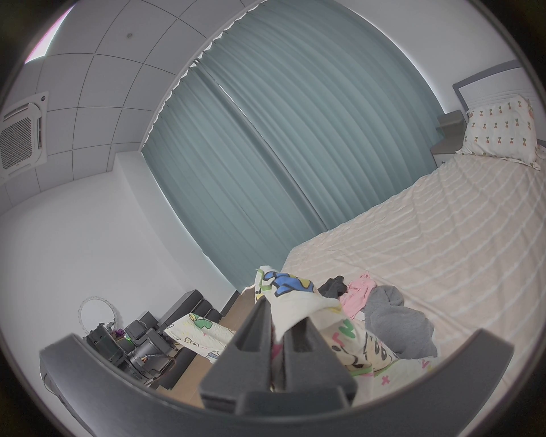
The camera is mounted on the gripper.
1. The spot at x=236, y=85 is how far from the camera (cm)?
Looks like 115 cm.
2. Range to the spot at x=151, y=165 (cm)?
About 184 cm.
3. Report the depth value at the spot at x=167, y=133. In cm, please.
157 cm from the camera.
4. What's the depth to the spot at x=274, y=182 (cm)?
I'd estimate 143 cm.
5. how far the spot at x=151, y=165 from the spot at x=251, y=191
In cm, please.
Roughly 180 cm in a straight line.
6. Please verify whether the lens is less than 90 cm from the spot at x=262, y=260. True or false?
False.
